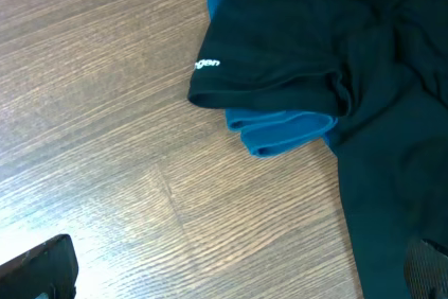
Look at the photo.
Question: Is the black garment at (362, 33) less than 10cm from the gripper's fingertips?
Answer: No.

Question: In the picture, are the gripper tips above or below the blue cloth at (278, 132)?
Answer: Below.

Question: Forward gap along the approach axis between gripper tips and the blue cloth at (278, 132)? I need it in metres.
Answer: 0.174m.

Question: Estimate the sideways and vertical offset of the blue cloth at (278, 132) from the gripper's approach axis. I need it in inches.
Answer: Right: 0.9in; down: 1.8in.

